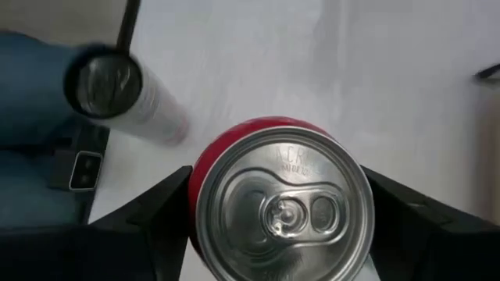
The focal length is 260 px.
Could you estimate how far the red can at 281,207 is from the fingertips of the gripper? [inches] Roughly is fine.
About 1 in from the red can at 281,207.
